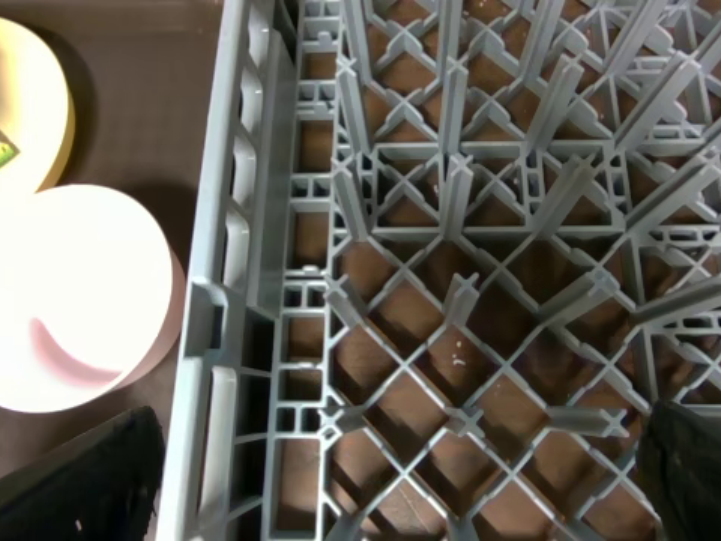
pixel (595, 474) depth from viewpoint	0.248 meters
measured depth of the dishwasher rack located at (520, 226)	0.282 meters
measured depth of pixel (27, 68)	0.346 meters
pixel (113, 347) distance from lens	0.295 meters
